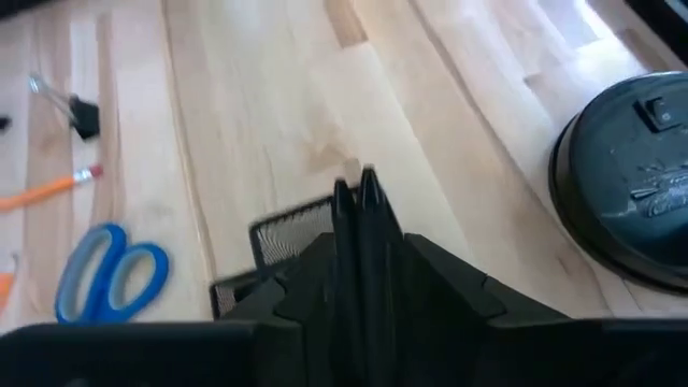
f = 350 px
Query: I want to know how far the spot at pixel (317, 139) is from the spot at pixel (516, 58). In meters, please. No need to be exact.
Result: 0.16
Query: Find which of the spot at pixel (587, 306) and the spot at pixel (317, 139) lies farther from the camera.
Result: spot at pixel (317, 139)
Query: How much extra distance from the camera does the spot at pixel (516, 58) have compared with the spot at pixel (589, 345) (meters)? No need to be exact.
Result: 0.22
